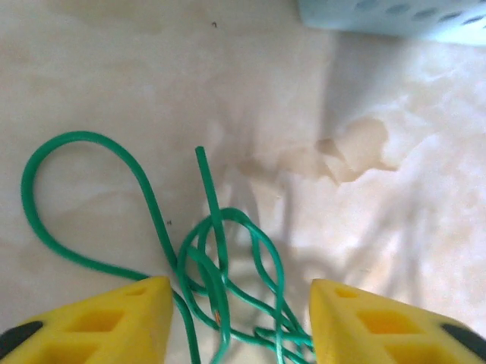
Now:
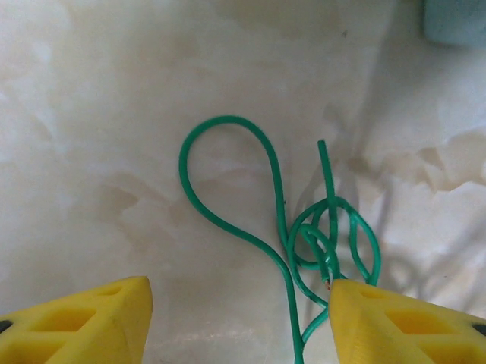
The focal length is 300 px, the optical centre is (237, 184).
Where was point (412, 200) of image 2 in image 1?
[316, 197]
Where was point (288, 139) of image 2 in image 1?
[162, 149]
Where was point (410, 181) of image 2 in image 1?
[311, 177]
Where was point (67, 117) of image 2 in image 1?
out of view
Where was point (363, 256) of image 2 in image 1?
[268, 267]
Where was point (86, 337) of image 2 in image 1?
on the gripper
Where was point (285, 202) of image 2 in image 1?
[169, 223]
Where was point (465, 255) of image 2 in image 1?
[378, 244]
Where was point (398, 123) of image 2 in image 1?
[288, 116]
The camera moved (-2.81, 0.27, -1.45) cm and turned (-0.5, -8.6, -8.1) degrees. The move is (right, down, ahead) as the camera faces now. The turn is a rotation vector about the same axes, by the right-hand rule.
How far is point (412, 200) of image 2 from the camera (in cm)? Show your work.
In image 1: (316, 197)
Lens distortion: small
Corrected for the turn = (316, 197) rotated by (0.5, 8.6, 8.1) degrees = (364, 210)
Shift in x = 364 - 412 = -48 px
Pixels from centre = 364 - 237 = 127 px
Depth = (focal length * move right - pixels from centre * move ahead) / shift = (300 * (-2.81) - 127 * (-1.45)) / (-48) = (-843 - (-184.15)) / (-48) = -658.85 / (-48) = 13.7 cm
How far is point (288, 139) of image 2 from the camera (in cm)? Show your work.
In image 1: (162, 149)
Lens distortion: small
Corrected for the turn = (162, 149) rotated by (0.5, 8.6, 8.1) degrees = (214, 140)
Shift in x = 214 - 288 = -74 px
Pixels from centre = 214 - 237 = -23 px
Depth = (focal length * move right - pixels from centre * move ahead) / shift = (300 * (-2.81) - (-23) * (-1.45)) / (-74) = (-843 - 33.35) / (-74) = -876.35 / (-74) = 11.8 cm
